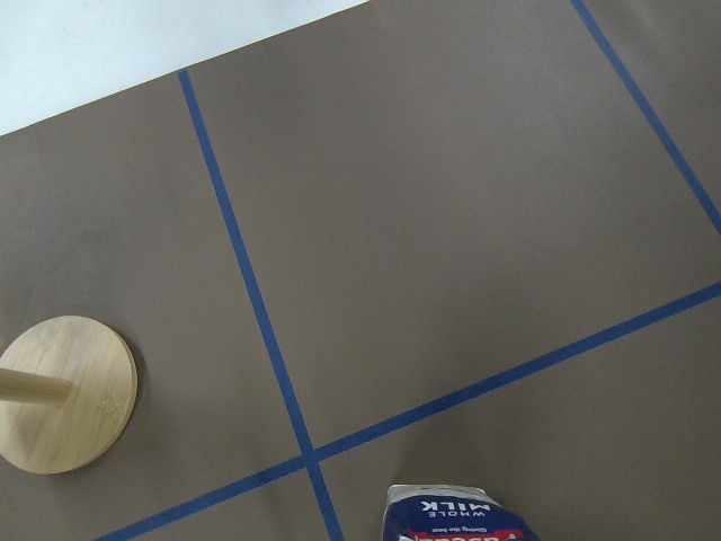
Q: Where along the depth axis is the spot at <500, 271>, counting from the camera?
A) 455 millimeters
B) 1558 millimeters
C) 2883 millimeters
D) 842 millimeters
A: A
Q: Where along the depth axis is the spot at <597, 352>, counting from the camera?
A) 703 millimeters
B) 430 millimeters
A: B
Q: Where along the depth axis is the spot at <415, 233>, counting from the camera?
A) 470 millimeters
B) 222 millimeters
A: A
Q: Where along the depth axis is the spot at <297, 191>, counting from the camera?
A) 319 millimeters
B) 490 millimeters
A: B
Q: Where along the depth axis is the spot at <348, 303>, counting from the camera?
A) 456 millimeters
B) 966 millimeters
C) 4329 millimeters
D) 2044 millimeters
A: A
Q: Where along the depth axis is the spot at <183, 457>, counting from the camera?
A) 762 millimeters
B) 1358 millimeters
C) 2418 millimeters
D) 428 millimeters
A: D
